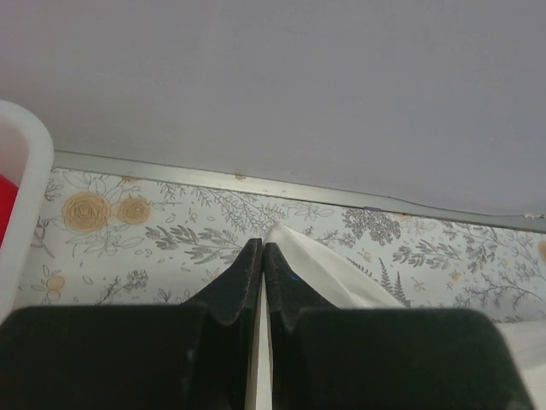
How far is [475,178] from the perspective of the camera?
1.307 ft

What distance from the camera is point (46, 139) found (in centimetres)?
21.3

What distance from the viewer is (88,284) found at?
0.285 metres

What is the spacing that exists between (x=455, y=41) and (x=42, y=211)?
347 millimetres

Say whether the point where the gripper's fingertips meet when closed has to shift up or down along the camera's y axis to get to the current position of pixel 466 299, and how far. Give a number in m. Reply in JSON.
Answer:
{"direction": "down", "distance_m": 0.095}

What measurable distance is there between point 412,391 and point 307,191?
0.378 metres

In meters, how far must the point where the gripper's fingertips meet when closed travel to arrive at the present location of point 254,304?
0.069

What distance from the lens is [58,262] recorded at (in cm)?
28.4

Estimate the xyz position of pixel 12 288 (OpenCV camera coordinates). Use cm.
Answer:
(-13.9, 4.4, 18.1)

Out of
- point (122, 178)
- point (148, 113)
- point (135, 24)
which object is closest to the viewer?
point (135, 24)

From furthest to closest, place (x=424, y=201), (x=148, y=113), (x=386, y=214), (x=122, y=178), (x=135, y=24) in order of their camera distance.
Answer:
(x=424, y=201) → (x=386, y=214) → (x=122, y=178) → (x=148, y=113) → (x=135, y=24)

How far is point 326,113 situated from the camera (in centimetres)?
28.3

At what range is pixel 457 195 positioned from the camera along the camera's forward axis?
44.1cm

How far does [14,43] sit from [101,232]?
0.513ft

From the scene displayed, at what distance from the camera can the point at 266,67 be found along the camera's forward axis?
23.6cm

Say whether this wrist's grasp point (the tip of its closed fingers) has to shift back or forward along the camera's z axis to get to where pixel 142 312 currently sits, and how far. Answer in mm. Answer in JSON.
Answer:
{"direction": "back", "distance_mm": 116}

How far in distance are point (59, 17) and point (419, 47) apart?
22.5 cm

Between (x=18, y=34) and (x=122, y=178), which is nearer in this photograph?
(x=18, y=34)

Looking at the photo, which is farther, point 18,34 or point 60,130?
point 60,130

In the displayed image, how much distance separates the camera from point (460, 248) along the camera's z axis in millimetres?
434

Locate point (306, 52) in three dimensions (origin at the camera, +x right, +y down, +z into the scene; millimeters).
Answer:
(27, -104, 222)

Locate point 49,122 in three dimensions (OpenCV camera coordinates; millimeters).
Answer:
(-188, -74, 287)

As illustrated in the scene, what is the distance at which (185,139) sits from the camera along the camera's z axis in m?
0.318

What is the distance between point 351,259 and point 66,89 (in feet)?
1.030

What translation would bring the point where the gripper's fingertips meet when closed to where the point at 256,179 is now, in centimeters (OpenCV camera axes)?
(-1.0, -5.1, 23.9)

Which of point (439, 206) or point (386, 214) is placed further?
point (439, 206)

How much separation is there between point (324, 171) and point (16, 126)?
0.280 m
